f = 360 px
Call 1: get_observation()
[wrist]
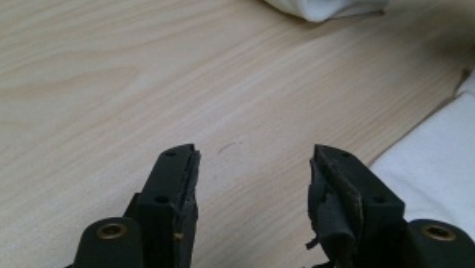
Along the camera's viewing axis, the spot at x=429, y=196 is 156mm out.
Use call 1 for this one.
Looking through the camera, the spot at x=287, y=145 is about 161mm away.
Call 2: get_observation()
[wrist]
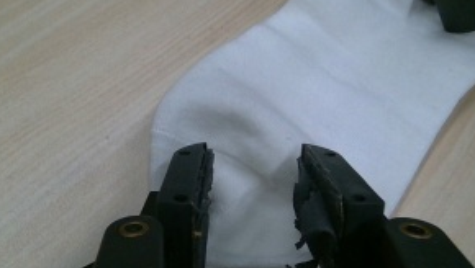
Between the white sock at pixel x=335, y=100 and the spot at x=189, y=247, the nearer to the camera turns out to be the spot at x=189, y=247.
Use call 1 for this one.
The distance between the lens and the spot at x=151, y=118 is 158mm.
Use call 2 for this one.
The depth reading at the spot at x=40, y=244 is 102mm.
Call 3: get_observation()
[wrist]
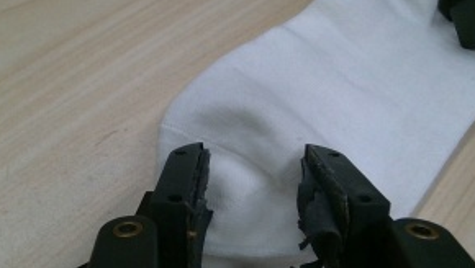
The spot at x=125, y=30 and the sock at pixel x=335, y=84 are 86mm apart.
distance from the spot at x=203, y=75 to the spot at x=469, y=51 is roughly 124mm
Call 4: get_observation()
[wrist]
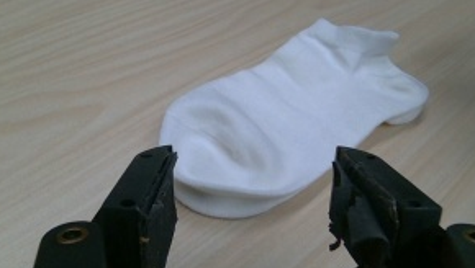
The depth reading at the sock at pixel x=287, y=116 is 214mm.
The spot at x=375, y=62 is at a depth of 249mm.
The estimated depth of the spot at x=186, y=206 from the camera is 170mm.
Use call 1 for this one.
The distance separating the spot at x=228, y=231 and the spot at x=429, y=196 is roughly 91mm.
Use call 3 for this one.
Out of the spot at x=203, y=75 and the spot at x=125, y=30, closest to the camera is the spot at x=203, y=75.
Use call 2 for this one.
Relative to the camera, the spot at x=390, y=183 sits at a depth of 117mm.
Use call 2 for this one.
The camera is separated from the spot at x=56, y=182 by 112mm.
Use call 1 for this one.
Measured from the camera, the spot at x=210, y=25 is 200mm away.
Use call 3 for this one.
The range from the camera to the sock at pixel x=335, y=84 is 135mm.
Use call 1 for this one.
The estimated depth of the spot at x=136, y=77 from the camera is 171mm.
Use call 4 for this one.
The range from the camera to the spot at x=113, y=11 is 255mm.
